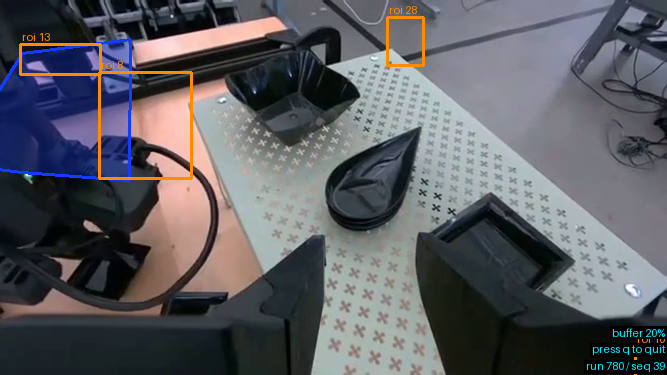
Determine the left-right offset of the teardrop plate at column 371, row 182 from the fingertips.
Right 1.4 cm
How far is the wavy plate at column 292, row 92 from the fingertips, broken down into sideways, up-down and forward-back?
Left 5.2 cm, up 3.0 cm, forward 23.5 cm
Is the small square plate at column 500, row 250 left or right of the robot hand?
Right
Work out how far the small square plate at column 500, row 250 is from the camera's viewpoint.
~20.3 cm
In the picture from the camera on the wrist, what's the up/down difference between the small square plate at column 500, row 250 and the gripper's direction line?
Down 5.0 cm
